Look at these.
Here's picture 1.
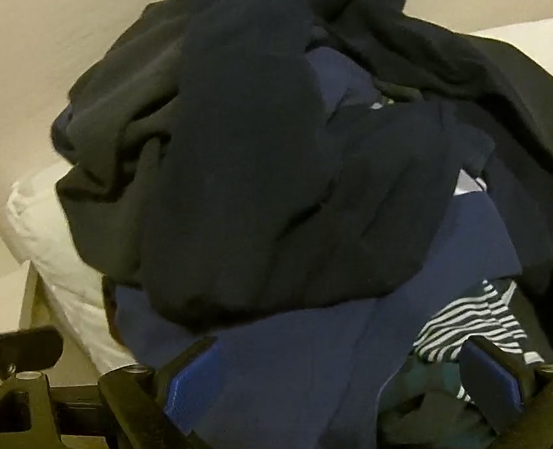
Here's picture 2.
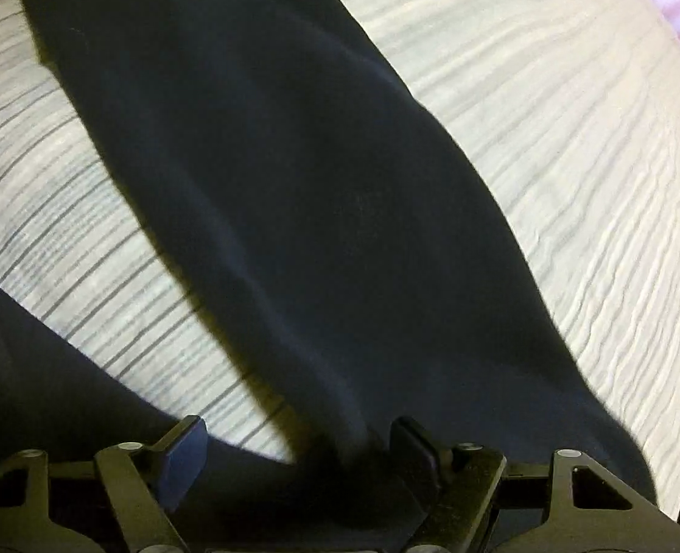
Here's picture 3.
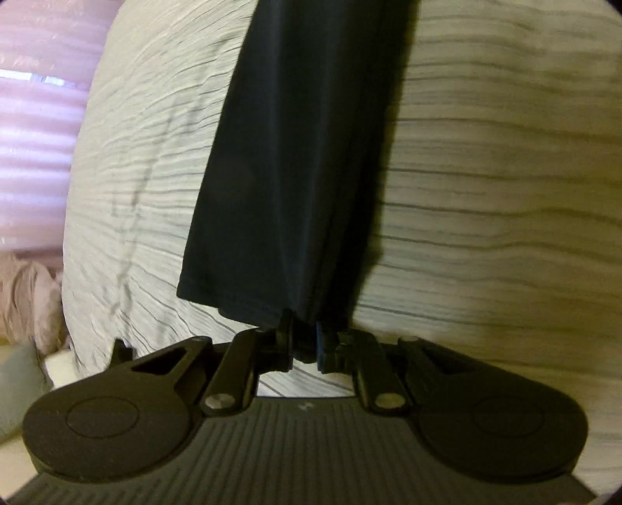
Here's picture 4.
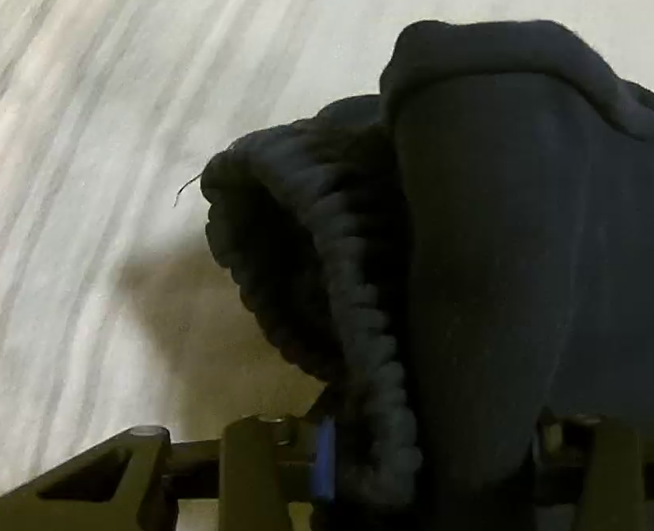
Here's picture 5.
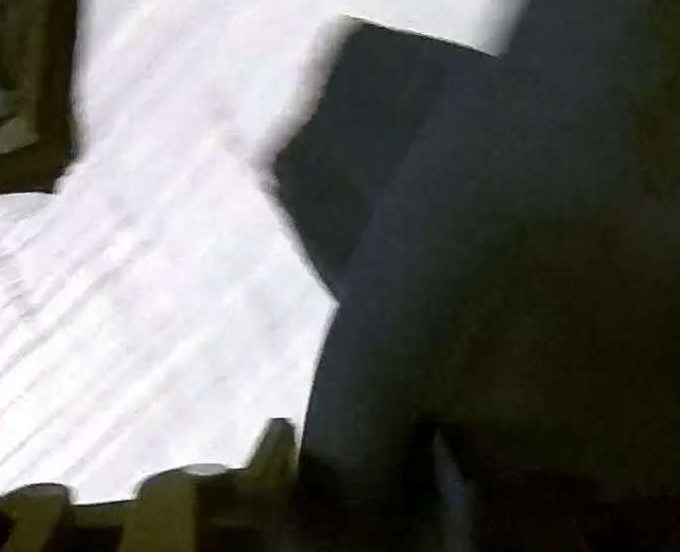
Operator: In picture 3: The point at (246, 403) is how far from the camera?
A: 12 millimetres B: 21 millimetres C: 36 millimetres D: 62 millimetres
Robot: D: 62 millimetres
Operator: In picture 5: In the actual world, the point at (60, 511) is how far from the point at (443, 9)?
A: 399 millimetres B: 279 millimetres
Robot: A: 399 millimetres
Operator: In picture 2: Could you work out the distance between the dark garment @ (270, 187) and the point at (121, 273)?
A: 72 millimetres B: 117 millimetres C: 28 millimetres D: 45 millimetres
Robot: A: 72 millimetres
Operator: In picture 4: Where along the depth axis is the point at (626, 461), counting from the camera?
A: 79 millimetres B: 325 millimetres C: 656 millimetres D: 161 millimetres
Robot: A: 79 millimetres
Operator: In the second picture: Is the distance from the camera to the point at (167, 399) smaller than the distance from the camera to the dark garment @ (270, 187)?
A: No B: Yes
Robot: B: Yes
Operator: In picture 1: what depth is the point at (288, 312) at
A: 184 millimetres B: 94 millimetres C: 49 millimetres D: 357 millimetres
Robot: D: 357 millimetres
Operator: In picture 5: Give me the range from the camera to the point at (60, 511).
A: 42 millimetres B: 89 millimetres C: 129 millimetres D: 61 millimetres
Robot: B: 89 millimetres
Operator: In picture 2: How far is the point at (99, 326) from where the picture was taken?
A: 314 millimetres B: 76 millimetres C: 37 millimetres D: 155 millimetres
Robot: D: 155 millimetres
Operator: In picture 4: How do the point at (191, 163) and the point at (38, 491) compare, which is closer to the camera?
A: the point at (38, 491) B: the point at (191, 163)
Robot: A: the point at (38, 491)
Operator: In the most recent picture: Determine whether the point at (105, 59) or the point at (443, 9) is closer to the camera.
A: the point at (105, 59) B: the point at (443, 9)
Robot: B: the point at (443, 9)
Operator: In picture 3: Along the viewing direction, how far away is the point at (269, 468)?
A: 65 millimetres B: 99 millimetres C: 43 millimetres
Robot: C: 43 millimetres
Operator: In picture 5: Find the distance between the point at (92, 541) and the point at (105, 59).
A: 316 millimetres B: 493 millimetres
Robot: B: 493 millimetres
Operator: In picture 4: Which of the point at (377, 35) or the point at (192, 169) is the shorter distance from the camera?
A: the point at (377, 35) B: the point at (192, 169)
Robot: B: the point at (192, 169)
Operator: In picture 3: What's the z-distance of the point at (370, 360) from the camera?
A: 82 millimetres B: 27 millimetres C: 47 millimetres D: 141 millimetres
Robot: A: 82 millimetres
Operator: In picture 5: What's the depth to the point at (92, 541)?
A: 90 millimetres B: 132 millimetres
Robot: A: 90 millimetres
